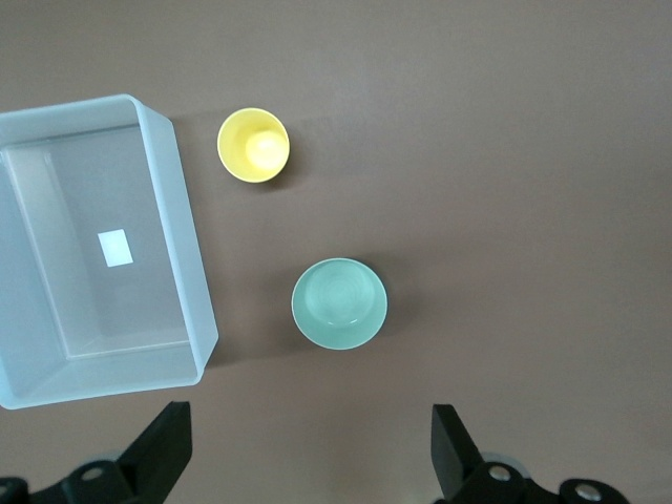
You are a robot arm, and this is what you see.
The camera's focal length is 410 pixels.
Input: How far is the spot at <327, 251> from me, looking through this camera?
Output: 53.8 centimeters
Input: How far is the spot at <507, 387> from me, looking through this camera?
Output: 57.8 centimeters
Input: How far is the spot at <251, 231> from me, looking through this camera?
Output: 53.3 centimeters
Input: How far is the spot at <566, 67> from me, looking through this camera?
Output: 48.8 centimeters
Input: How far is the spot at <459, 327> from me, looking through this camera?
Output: 55.9 centimeters
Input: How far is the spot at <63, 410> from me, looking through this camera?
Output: 58.9 centimeters
